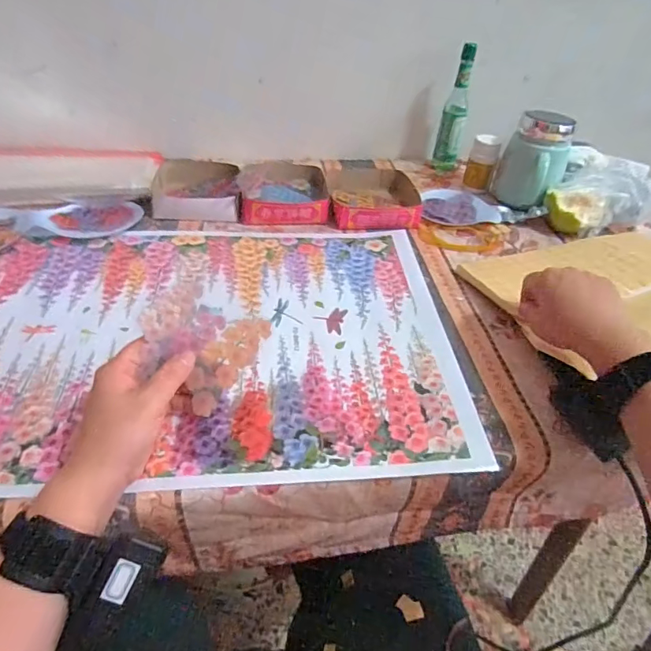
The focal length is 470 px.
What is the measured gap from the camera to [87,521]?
1.005 ft

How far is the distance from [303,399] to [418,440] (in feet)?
0.34

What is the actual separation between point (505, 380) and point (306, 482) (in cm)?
22.1

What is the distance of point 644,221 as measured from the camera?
2.245ft

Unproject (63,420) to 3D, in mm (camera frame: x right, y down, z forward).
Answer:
(-218, 79, 389)

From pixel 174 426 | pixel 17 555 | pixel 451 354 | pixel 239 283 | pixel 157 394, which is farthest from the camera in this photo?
pixel 239 283

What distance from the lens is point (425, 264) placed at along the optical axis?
0.59 meters

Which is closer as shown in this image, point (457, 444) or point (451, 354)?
point (457, 444)

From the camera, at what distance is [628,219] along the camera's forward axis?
2.195 ft

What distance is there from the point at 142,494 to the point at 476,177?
0.66 m

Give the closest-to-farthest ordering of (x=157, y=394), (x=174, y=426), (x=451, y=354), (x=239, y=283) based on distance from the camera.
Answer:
1. (x=157, y=394)
2. (x=174, y=426)
3. (x=451, y=354)
4. (x=239, y=283)

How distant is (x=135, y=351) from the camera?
0.36 metres

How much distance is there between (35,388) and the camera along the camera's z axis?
407 mm

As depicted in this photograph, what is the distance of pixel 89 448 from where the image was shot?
1.044 ft

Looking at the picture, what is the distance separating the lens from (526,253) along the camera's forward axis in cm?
62.2

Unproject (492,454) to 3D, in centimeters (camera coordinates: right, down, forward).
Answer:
(14.1, 10.9, 39.5)

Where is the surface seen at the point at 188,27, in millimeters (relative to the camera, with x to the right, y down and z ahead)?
(-204, -444, 698)

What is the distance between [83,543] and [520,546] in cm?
106.1

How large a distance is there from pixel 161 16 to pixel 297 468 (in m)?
0.67

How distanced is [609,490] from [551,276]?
226mm

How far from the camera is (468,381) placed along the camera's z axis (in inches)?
17.65

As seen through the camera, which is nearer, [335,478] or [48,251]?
[335,478]

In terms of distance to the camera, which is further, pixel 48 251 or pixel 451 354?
pixel 48 251
